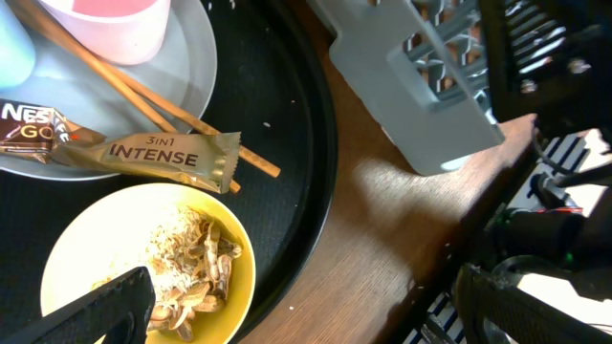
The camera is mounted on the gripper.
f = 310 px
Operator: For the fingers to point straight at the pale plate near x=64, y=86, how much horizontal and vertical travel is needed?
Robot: It needs 6.8 inches left and 1.2 inches up.
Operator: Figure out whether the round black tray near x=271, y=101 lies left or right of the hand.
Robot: Hmm, left.
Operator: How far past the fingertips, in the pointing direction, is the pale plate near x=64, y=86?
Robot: The pale plate near x=64, y=86 is 6.0 inches ahead.
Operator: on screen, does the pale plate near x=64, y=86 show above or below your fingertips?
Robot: The pale plate near x=64, y=86 appears above the fingertips in the image.
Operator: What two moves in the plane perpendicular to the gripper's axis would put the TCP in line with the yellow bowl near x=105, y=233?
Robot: The gripper should go 5.2 inches left and 2.1 inches down.
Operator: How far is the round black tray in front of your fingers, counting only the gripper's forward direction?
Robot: Approximately 8.1 inches.
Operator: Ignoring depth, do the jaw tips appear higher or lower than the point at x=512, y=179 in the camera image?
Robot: The jaw tips are lower in the camera image.
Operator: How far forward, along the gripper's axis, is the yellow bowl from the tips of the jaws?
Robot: 3.7 inches from the fingertips.
